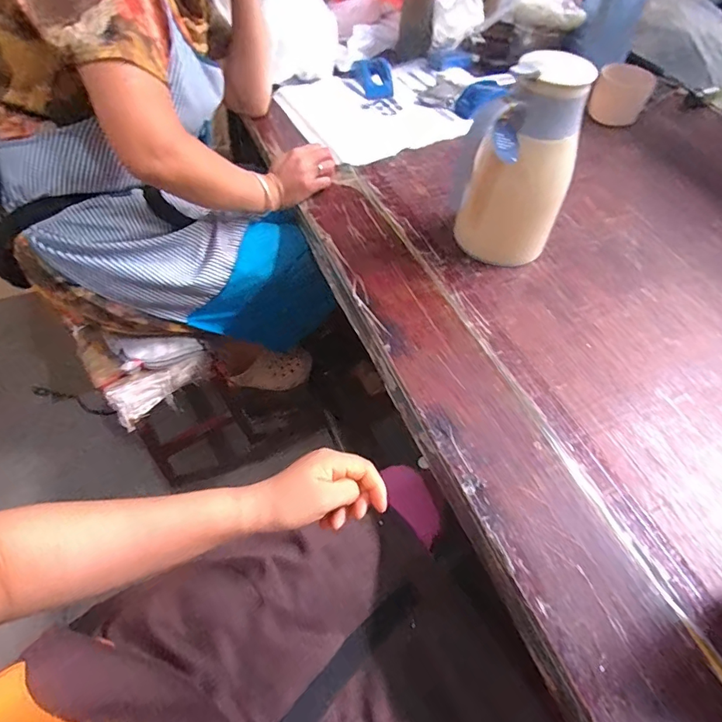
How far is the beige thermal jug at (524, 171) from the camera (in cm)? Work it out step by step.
Edges: (565, 52), (488, 264)
True span ~ 30.8 cm
Apparent span = sqrt((565 - 488)**2 + (264 - 52)**2) = 226 px
Focal length ~ 450 px
Depth = focal length * true span / apparent span = 450 * 30.8 / 226 = 61.3 cm
